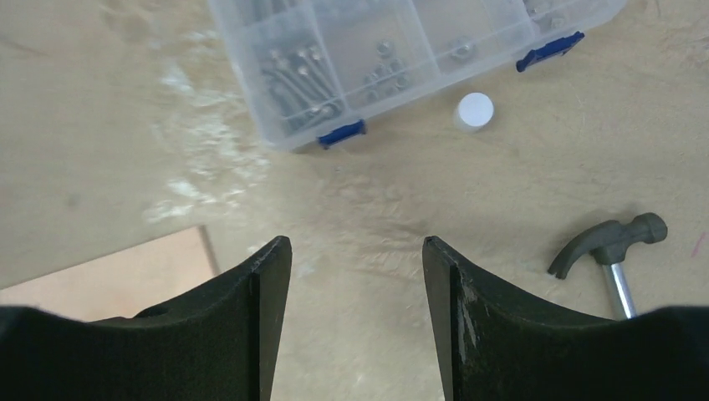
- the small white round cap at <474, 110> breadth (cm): 2
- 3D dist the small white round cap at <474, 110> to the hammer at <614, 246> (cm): 11
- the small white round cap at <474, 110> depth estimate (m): 0.21
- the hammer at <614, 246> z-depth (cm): 20
